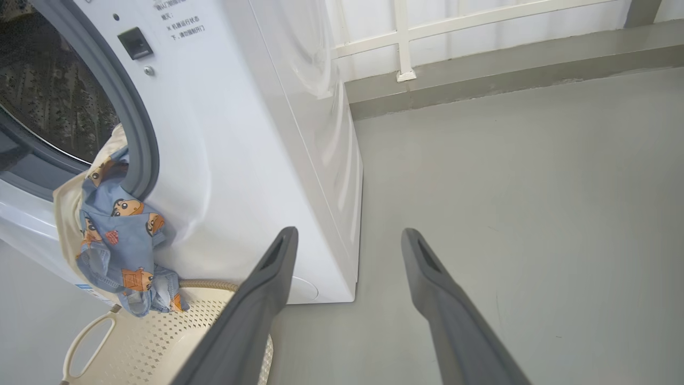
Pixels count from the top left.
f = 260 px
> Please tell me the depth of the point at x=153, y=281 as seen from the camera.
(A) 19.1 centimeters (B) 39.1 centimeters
(B)
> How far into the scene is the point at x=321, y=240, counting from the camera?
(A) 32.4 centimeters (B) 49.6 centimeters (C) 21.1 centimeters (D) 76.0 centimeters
(A)
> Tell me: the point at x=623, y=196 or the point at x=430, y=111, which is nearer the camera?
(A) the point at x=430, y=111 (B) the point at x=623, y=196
(B)
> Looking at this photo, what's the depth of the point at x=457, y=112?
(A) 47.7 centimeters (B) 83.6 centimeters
(B)
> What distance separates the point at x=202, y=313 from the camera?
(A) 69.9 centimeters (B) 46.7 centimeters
(B)
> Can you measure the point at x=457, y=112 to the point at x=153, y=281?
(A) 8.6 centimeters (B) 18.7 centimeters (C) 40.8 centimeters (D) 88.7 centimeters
(D)
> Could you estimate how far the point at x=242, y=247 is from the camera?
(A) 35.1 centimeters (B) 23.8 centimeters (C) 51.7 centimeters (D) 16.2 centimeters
(A)
